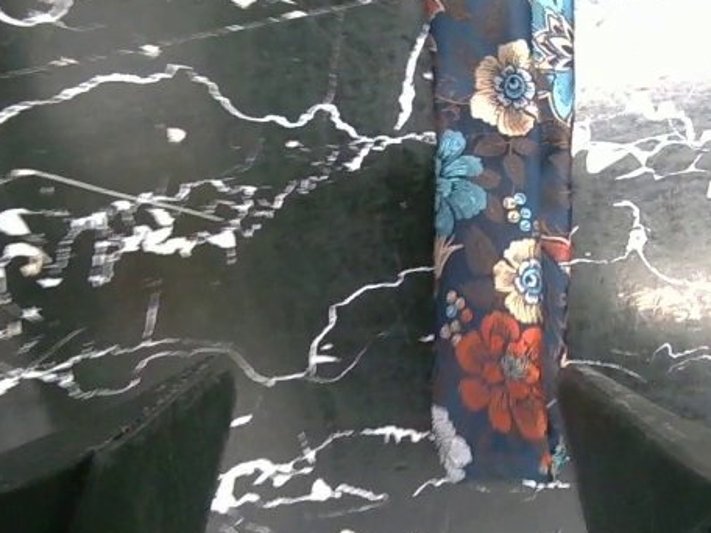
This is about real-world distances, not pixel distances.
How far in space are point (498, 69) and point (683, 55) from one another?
5.2 centimetres

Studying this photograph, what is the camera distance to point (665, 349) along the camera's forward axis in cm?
18.1

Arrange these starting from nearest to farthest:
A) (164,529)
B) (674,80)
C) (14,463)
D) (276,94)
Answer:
(14,463) < (164,529) < (674,80) < (276,94)

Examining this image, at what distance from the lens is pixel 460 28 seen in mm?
175

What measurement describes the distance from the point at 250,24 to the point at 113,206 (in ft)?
0.257

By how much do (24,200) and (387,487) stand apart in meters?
0.165

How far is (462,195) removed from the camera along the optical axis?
0.563 feet

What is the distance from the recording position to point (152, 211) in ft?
0.704

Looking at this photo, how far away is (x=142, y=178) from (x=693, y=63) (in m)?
0.175

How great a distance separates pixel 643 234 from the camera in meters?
0.177

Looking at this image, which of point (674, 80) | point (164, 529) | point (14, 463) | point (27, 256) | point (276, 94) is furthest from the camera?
point (27, 256)

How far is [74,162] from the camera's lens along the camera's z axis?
218 mm

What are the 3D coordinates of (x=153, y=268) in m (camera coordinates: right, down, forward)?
(-0.070, 0.001, 0.219)

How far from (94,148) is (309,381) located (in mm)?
108

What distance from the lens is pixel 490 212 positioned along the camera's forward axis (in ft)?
0.554

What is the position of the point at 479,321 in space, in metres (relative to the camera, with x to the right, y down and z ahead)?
(0.035, 0.016, 0.171)

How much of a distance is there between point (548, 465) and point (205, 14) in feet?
0.565

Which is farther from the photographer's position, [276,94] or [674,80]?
[276,94]

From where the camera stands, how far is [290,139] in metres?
0.197

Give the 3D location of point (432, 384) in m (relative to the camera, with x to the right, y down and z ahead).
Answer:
(0.026, 0.040, 0.202)

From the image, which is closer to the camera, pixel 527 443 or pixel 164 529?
pixel 164 529

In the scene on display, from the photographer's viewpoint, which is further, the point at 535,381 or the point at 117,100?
the point at 117,100

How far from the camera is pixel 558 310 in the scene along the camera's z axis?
0.179 m
